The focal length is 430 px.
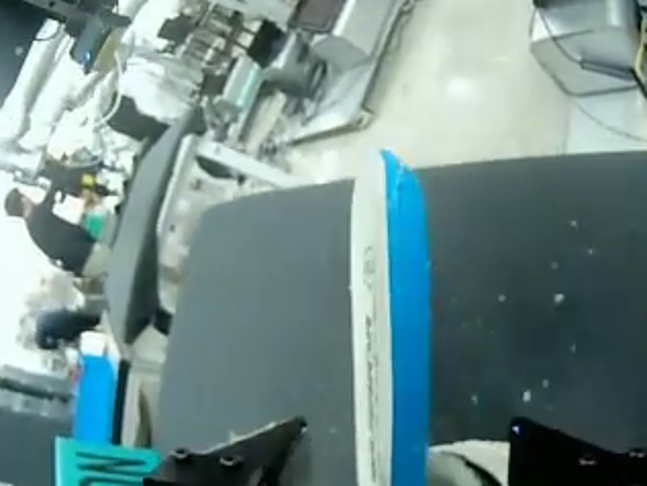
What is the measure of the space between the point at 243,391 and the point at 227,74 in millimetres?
3169

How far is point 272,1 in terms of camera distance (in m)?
1.78

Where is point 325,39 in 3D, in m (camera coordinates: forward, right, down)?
(1.690, -0.022, -0.858)

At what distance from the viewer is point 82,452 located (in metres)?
0.47

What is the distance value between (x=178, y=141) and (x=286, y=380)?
1051mm

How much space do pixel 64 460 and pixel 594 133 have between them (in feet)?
3.74

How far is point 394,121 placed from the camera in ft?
5.22

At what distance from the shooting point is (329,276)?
29.6cm

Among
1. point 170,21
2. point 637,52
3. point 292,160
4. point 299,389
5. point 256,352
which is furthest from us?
point 170,21

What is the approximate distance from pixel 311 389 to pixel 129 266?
3.829ft

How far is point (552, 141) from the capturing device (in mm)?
982

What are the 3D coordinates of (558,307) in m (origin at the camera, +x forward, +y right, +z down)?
(0.152, 0.093, 0.025)

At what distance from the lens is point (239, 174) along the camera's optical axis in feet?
4.46

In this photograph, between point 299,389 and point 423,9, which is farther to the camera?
point 423,9

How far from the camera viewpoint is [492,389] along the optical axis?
16.6cm

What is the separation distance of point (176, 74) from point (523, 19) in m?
3.07

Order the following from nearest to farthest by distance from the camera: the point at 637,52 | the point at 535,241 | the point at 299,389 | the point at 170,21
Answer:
the point at 535,241 → the point at 299,389 → the point at 637,52 → the point at 170,21

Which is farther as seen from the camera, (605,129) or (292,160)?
(292,160)

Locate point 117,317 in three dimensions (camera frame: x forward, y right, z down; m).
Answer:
(1.294, -0.689, 0.227)

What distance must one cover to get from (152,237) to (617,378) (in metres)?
1.18

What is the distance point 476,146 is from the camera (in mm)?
1204

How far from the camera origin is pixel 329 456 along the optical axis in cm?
24.1
